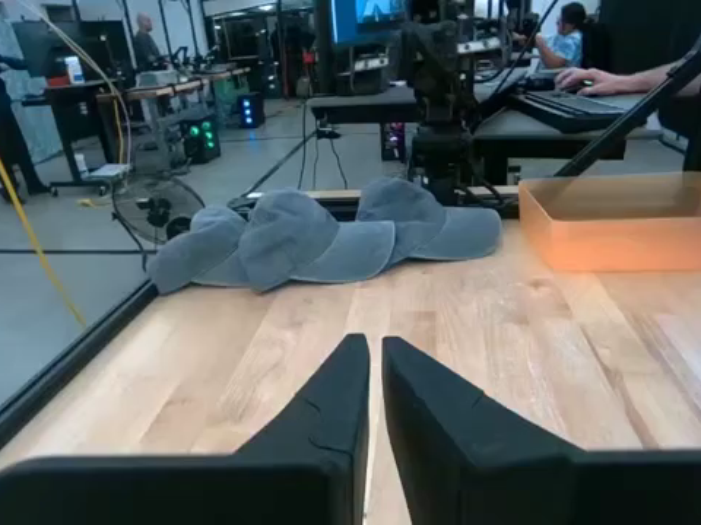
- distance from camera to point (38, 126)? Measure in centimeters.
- That's 419.1 centimeters.
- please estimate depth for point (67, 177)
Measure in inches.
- About 171.7 inches.
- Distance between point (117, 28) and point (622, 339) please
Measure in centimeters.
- The distance is about 505.1 centimeters.
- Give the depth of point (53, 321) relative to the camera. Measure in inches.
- 87.9 inches, roughly.
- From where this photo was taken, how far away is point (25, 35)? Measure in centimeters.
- That's 357.7 centimeters.
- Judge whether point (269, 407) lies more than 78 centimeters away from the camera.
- nope
